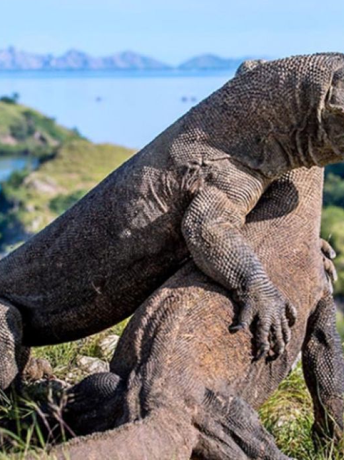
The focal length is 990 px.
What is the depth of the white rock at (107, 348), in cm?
833.6
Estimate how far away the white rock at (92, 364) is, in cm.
782.0
